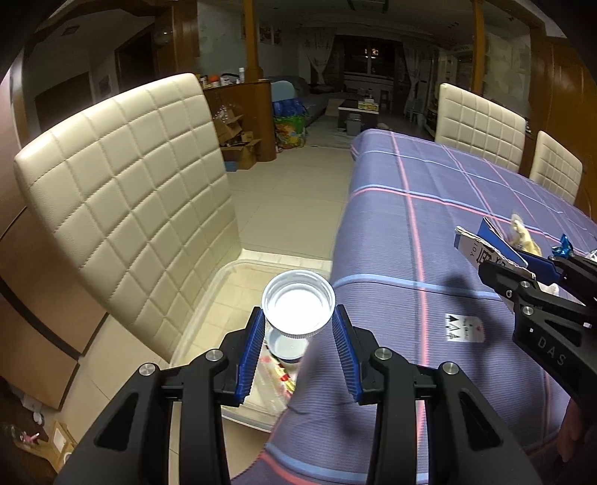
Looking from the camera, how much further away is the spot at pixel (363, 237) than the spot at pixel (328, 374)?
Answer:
The distance from the camera to the spot at pixel (363, 237) exceeds that to the spot at pixel (328, 374) by 9.4 centimeters.
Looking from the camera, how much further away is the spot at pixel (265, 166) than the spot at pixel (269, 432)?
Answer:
The distance from the camera to the spot at pixel (265, 166) exceeds that to the spot at pixel (269, 432) by 194.2 centimeters.
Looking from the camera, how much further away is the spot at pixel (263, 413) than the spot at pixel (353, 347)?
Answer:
The distance from the camera to the spot at pixel (263, 413) exceeds that to the spot at pixel (353, 347) by 24.3 centimeters.
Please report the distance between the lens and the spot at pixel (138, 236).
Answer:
The depth at the spot at pixel (138, 236) is 29.4 centimeters.
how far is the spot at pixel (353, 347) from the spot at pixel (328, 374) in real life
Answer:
distance from the spot at pixel (328, 374) to the spot at pixel (353, 347) is roughly 7.6 centimeters
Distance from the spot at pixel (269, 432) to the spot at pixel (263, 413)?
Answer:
The actual distance between the spot at pixel (263, 413) and the spot at pixel (269, 432) is close to 14.1 centimeters.
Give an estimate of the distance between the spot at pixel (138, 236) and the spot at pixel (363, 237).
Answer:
The vector from the spot at pixel (138, 236) to the spot at pixel (363, 237) has a length of 32.3 centimeters.
